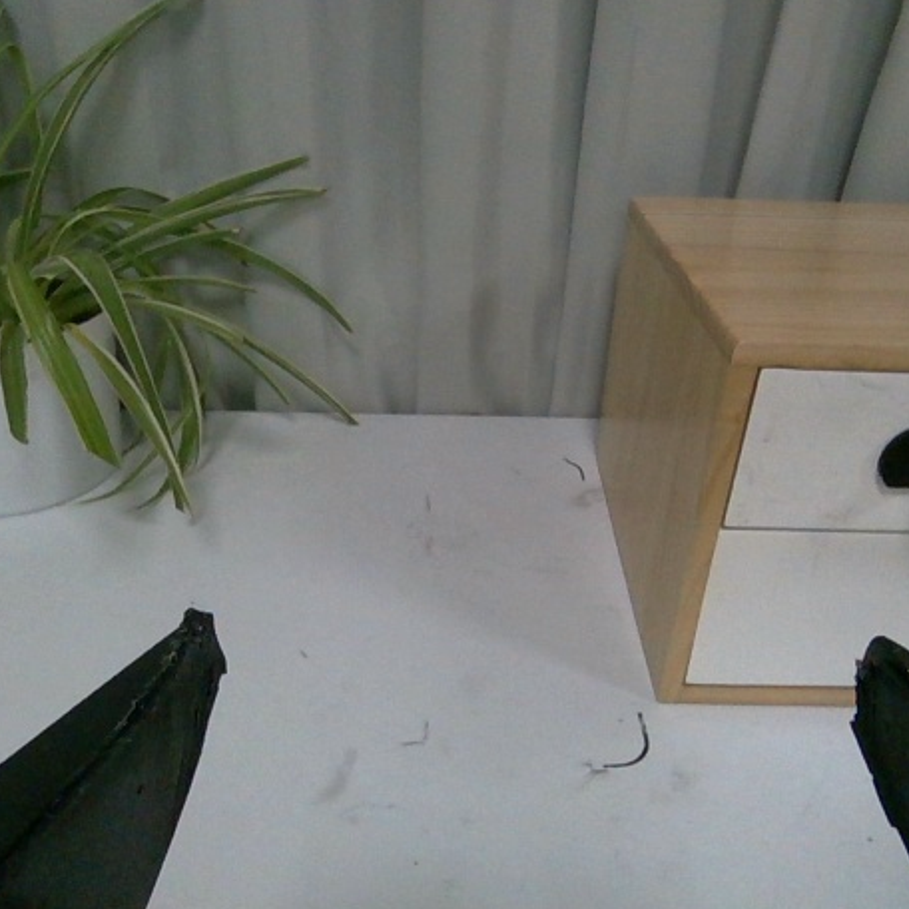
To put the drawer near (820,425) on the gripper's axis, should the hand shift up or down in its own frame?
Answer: down
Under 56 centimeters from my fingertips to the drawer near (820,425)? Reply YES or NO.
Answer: YES
